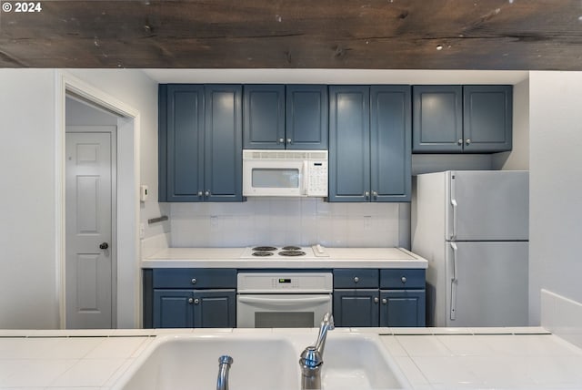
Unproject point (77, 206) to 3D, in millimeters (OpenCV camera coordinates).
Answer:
(-2001, 107, 2748)

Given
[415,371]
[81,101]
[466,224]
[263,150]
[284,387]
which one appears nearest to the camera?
[415,371]

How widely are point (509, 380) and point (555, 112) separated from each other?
0.89 meters

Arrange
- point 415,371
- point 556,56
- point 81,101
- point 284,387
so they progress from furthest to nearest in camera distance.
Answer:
point 81,101 > point 284,387 > point 415,371 > point 556,56

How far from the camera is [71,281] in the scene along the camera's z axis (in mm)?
2752

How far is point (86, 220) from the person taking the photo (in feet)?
9.03

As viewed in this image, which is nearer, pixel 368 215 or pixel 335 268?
pixel 335 268

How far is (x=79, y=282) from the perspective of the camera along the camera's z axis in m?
2.75

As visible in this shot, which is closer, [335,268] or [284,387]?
[284,387]

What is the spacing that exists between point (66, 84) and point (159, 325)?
181 cm

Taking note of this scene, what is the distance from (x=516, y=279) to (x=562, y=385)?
1799 millimetres

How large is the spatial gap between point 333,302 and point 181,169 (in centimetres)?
174

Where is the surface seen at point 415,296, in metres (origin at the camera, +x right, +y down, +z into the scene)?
(0.99, 0.81, 2.34)

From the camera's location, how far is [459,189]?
7.20 feet

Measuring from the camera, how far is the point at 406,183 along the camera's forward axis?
2.66 meters

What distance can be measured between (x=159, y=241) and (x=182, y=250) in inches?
8.4

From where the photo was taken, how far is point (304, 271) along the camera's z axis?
233 centimetres

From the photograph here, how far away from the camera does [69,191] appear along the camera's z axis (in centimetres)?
273

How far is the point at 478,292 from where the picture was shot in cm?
220

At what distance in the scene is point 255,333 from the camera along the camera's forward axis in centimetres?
103

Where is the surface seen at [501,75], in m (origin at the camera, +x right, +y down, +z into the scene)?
(1.75, -0.99, 2.43)

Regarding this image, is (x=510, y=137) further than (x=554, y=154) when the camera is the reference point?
Yes

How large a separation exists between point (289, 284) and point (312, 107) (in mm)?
1548
